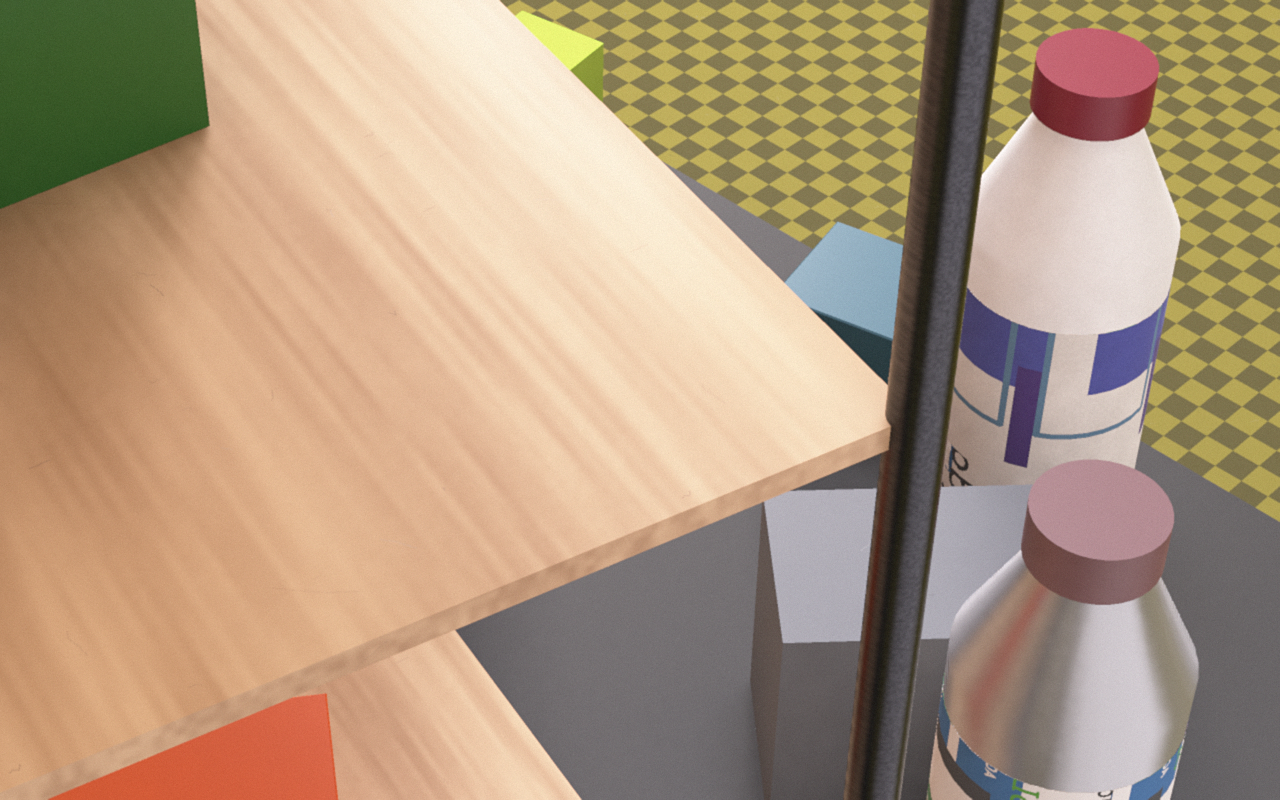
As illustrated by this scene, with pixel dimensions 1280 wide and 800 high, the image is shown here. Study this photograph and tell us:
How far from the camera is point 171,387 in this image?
0.437 meters

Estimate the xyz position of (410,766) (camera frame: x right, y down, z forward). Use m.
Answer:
(-0.059, 0.093, 0.658)

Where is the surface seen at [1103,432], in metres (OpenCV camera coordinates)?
(0.122, 0.009, 0.677)

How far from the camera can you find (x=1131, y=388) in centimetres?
67.3

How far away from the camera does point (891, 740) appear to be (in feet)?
1.583

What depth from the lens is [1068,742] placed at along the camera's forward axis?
1.778 feet

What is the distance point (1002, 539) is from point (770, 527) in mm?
57

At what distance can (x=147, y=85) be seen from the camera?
1.568 ft

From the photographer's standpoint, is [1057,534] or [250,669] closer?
[250,669]

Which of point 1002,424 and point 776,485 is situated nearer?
point 776,485

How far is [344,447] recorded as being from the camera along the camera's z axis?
16.79 inches

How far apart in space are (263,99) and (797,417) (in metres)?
0.134

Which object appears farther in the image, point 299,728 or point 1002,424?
point 1002,424

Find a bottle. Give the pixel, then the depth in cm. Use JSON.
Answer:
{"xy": [1071, 653], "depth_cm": 53.7}

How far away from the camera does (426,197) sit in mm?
478

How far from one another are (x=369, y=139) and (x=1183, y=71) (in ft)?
5.818

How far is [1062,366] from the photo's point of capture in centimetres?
65.9

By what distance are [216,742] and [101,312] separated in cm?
15.9
